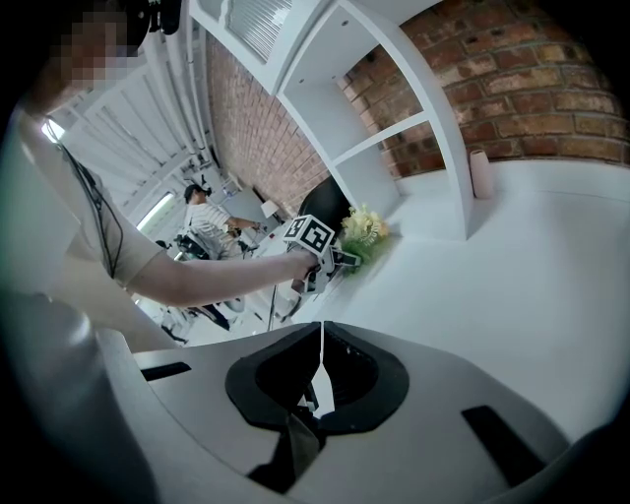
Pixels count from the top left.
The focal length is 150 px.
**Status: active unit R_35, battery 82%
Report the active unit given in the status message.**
R_35

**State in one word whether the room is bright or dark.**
Bright

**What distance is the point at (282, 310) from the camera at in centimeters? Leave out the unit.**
158.4

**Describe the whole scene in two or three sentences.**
A fisheye view over a gripper shows a bright room with a white surface, white shelving and a brick wall. On the left, a person with a blurred face reaches out with a hand-held device near some pale yellow flowers with green foliage. Another person in a cap is in the background.

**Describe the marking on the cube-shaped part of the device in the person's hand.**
Black-and-white square marker patterns

